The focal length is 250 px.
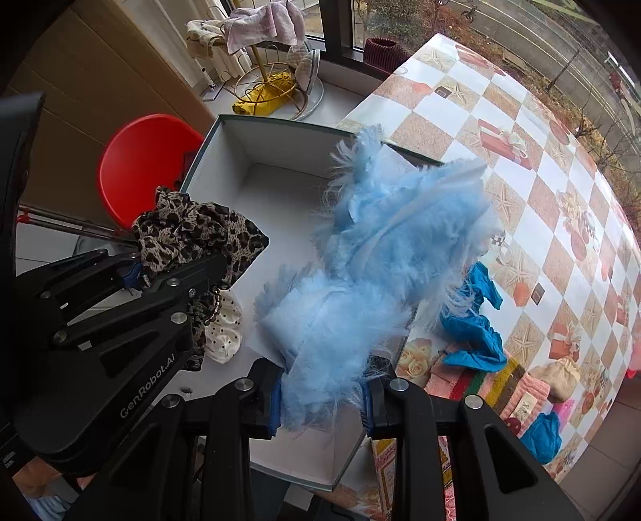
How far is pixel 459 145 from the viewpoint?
25.2cm

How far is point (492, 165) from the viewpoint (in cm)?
24.6

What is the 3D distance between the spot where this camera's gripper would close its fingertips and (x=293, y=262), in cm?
14.4

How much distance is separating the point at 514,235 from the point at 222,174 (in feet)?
1.141

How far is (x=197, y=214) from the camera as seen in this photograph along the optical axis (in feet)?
0.408

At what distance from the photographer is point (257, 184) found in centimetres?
27.1

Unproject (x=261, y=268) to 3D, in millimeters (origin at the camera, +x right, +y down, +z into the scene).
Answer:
(-67, -6, 263)

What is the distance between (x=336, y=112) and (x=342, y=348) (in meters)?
1.044

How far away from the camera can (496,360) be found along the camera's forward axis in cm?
18.4

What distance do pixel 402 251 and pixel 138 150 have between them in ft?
2.039

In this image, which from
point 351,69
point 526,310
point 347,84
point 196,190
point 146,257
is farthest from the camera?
point 347,84

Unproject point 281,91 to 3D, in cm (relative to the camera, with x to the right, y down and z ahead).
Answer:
(-16.9, -73.6, 79.2)

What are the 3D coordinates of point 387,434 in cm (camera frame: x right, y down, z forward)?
(2.1, 5.2, 6.6)

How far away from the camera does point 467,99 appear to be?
25.2cm

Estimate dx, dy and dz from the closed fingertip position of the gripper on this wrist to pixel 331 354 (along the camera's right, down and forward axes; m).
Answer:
(0.002, -0.011, -0.053)

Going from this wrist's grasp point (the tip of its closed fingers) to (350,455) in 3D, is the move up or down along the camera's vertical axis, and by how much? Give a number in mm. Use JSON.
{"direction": "down", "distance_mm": 104}

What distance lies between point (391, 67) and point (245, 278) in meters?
0.854

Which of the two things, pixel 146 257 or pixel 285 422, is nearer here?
pixel 285 422

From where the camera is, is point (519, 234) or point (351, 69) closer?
point (519, 234)

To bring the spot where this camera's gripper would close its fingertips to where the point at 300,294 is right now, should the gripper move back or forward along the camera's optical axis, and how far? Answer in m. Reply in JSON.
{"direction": "back", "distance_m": 0.042}

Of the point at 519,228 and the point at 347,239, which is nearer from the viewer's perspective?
the point at 347,239

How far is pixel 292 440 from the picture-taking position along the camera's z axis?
0.216m

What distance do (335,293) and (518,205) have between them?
0.312 metres

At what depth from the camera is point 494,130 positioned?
0.246 m

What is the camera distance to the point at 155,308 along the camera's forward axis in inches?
3.38

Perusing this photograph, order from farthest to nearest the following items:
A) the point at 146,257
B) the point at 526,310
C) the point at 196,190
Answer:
the point at 526,310 > the point at 196,190 > the point at 146,257
